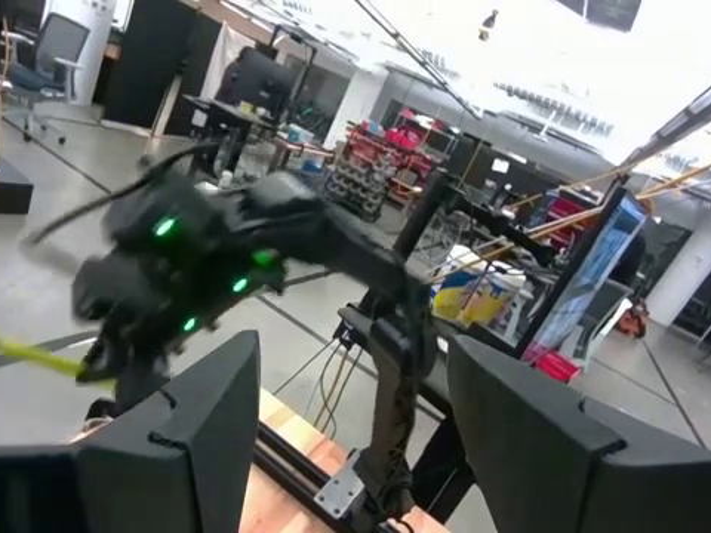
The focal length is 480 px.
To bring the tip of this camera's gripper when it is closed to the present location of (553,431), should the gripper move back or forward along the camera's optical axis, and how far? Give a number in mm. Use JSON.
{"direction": "back", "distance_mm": 41}

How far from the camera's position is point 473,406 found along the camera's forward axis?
0.305 ft

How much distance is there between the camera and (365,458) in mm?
710

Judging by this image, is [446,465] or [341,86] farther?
[341,86]

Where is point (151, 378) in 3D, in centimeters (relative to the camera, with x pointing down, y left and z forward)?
(9.0, 16.4, 37.2)

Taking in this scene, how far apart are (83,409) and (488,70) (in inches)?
177.89

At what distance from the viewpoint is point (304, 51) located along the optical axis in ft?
16.031

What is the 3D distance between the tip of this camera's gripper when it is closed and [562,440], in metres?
0.050

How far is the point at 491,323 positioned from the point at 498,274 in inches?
5.29

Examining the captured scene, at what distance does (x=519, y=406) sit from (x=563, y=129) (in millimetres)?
5198

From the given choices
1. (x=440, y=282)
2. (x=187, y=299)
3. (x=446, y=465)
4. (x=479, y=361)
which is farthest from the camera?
(x=440, y=282)

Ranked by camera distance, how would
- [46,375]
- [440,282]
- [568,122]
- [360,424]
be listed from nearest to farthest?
1. [440,282]
2. [46,375]
3. [360,424]
4. [568,122]

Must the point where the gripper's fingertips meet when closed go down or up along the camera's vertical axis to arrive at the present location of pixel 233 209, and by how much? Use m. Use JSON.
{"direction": "up", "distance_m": 0.065}

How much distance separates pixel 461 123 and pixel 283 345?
330.5cm

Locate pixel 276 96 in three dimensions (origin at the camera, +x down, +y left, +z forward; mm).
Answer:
(-1476, 695, 4142)

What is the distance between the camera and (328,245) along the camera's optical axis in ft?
1.328

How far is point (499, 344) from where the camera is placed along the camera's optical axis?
118.4 cm

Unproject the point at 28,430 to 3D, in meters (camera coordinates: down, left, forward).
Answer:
(0.572, 1.139, 1.569)

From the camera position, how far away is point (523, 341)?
971mm

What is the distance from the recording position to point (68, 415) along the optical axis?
5.599 feet

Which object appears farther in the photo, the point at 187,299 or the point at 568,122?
the point at 568,122

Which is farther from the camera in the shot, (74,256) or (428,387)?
(74,256)

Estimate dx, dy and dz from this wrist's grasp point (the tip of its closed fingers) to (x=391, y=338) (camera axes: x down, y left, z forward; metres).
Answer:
(0.065, -0.041, 0.464)

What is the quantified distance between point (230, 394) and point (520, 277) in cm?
132.3

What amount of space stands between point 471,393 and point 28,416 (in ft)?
6.570

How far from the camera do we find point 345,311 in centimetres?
118.0

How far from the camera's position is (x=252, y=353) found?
9.1cm
